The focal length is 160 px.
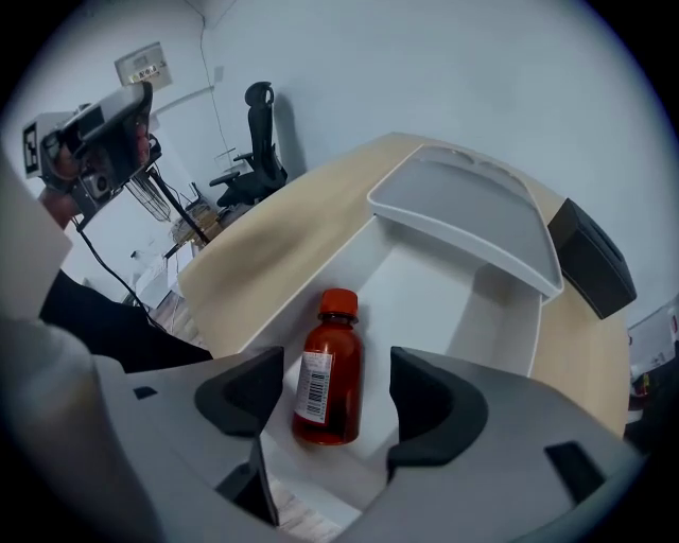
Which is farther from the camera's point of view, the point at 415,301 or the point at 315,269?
the point at 315,269

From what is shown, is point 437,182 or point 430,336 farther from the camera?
point 437,182

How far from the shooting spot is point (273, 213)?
0.29 meters

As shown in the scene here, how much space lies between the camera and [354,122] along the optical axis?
76.3 centimetres

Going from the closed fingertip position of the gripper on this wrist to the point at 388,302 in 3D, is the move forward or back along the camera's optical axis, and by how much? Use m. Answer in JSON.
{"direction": "forward", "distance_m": 0.054}

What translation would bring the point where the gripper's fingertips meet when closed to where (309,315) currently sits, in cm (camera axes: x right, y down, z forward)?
(-1.8, -1.4, 2.7)

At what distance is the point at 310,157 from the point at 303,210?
1.24 meters

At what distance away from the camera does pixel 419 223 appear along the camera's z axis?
125 mm

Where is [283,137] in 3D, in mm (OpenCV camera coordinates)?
(-486, -1179, 1154)

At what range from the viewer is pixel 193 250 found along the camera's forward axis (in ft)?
3.33

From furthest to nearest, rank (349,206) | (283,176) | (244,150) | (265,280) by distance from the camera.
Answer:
(244,150), (283,176), (349,206), (265,280)

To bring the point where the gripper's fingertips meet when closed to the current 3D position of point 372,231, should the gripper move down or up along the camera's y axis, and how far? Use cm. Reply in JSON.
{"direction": "up", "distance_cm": 9.0}

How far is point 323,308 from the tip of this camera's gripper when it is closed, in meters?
0.03

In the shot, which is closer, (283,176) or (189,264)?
(189,264)

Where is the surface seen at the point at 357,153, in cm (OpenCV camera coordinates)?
(6.0, -37.5, 45.0)

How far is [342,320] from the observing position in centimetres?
11.8

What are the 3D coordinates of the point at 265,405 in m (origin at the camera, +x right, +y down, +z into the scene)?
(-0.037, 0.070, 0.064)

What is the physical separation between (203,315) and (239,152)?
2219 mm

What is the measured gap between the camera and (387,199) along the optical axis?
0.14 m

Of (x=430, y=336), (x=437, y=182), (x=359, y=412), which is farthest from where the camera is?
(x=437, y=182)

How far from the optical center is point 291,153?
1.26 m

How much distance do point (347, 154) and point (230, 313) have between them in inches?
20.95

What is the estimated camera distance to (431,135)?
0.58 metres

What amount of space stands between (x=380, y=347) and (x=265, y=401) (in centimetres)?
10.6

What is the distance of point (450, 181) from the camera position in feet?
0.51

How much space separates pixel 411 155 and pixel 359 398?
1.002 feet

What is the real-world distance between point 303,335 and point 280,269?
0.350ft
